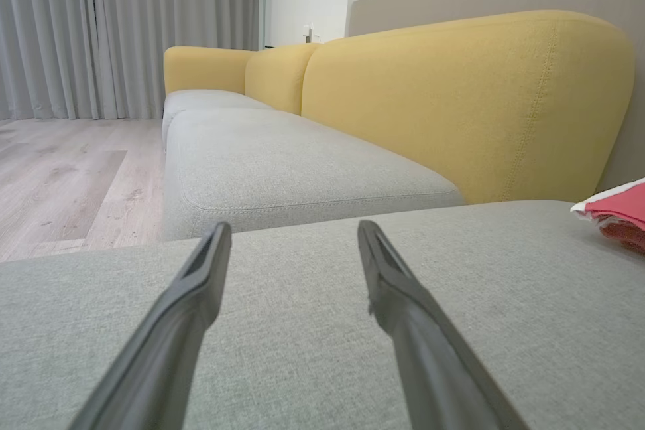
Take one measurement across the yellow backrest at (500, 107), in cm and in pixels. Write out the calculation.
Physical span ≈ 110.7 cm
Endpoints: (301, 112), (627, 104)
Span in pixels = √((627 - 301)² + (112 - 104)²) = 326 px
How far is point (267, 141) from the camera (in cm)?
74.0
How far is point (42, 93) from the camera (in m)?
2.850
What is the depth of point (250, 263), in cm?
25.8
